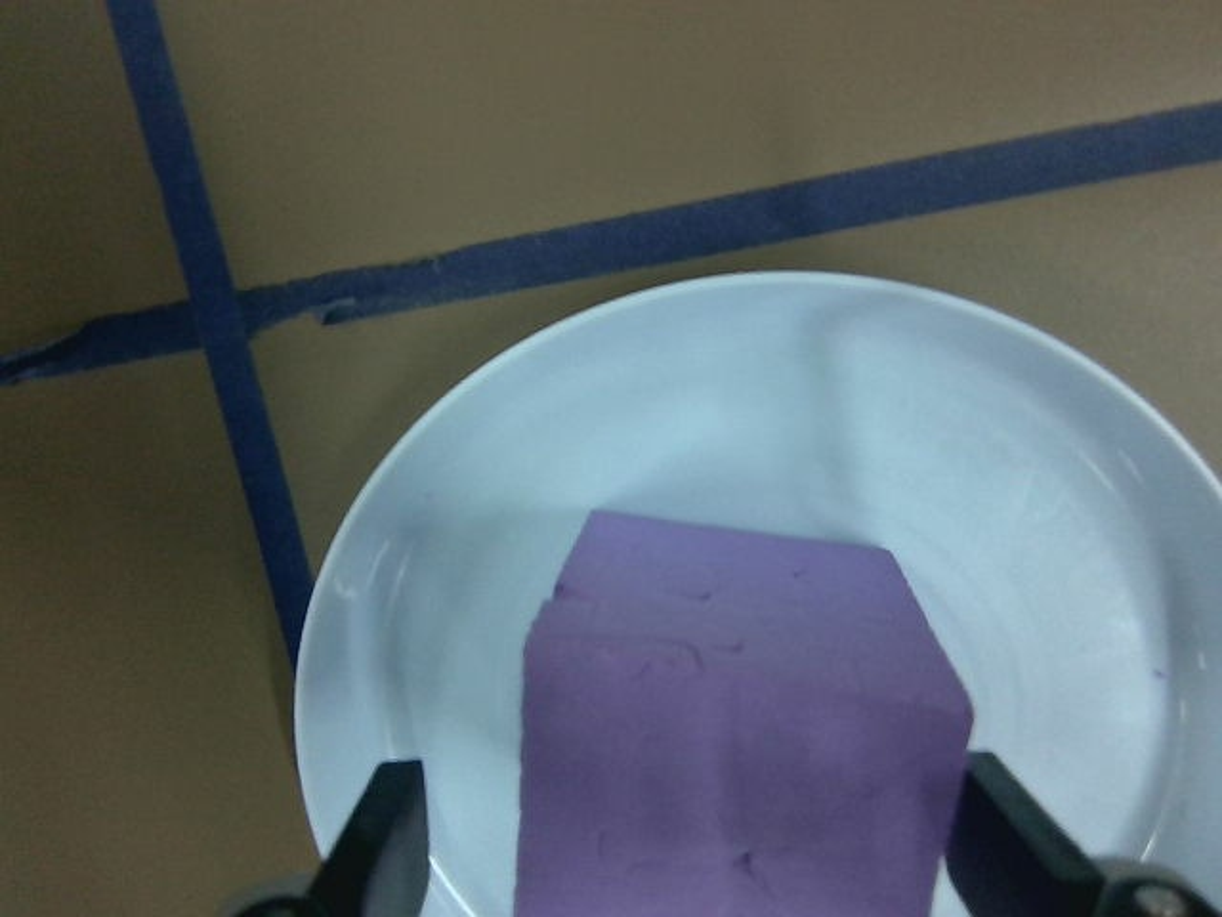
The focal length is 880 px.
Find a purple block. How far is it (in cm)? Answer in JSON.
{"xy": [736, 726], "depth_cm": 12.4}
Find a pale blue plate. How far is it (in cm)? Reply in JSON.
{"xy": [575, 383], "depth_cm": 16.6}
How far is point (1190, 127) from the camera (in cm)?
15.5
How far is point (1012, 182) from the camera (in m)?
0.16
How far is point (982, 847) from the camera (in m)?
0.13
